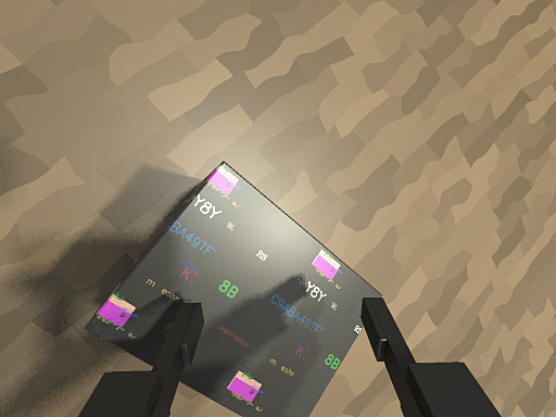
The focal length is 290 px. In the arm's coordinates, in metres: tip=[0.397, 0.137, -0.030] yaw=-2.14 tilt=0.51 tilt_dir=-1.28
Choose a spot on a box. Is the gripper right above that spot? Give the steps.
Box: at (248, 300)
Going straight down, the gripper lands at: (263, 292)
Gap right in the image ~ -0.008 m
Gap up in the image ~ -0.003 m
Image right, in the arm's axes = (cos(yaw), sin(yaw)) = (cos(-2.14), sin(-2.14)) = (-0.539, -0.842)
Image up, in the arm's axes = (-sin(yaw), cos(yaw)) = (0.842, -0.539)
Move = gap right * image right + gap up * image up = -0.008 * (-0.539, -0.842) + (-0.003) * (0.842, -0.539) = (0.002, 0.008) m
New position = tip + move = (0.397, 0.137) + (0.002, 0.008) = (0.399, 0.145) m
Length of the move = sqrt(0.002**2 + 0.008**2) = 0.008 m
Lined up (within 0.02 m)? 0.008 < 0.02, so yes
